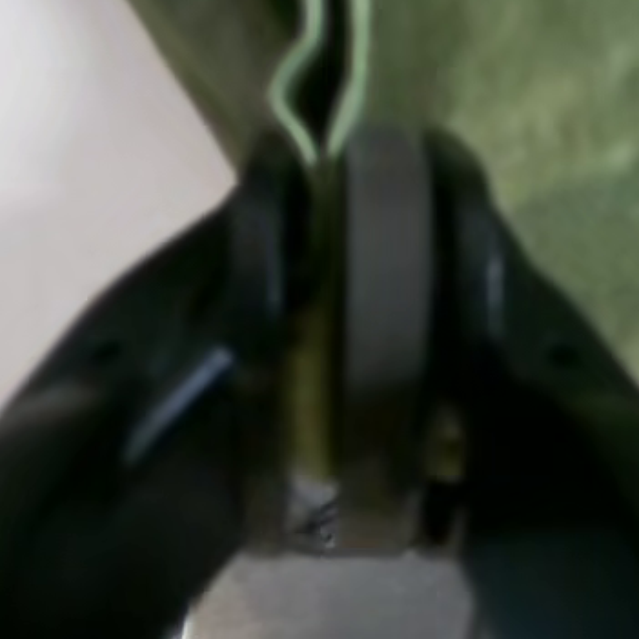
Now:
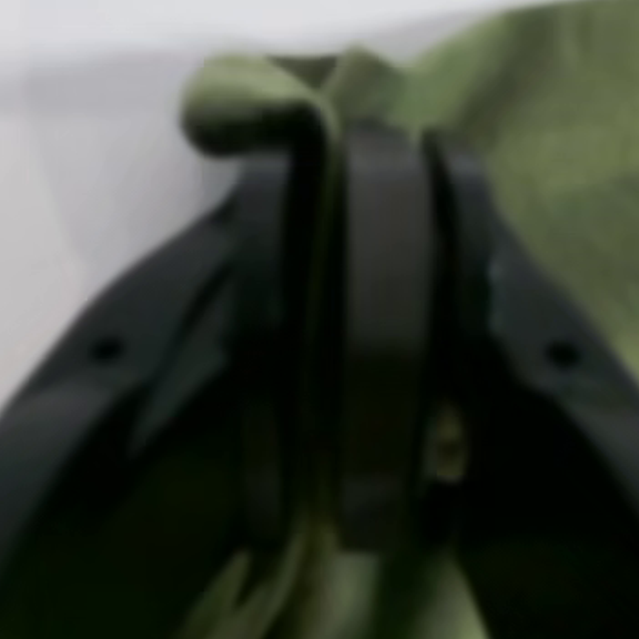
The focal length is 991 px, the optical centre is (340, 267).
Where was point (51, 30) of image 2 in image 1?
out of view
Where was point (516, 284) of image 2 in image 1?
on the gripper
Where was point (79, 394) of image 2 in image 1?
on the gripper
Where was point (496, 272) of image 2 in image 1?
on the gripper
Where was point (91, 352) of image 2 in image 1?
on the gripper
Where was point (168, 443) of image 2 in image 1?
on the gripper
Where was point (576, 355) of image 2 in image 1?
on the gripper
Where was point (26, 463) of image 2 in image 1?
on the gripper
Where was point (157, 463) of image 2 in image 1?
on the gripper
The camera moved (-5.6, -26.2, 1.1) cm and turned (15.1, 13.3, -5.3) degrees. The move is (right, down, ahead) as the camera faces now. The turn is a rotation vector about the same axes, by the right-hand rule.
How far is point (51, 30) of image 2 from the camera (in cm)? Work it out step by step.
Match in image 1: out of view, so can't triangulate
Depth by eye: about 12.5 cm
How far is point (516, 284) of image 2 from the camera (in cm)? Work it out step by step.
Match in image 1: it moves with the camera, so can't triangulate
Depth by eye: about 9.5 cm
